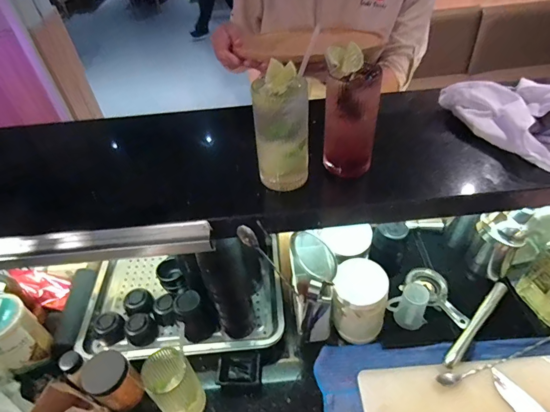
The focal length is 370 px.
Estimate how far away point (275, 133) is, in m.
0.452
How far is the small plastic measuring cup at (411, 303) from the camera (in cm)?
68.7
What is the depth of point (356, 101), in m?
0.464
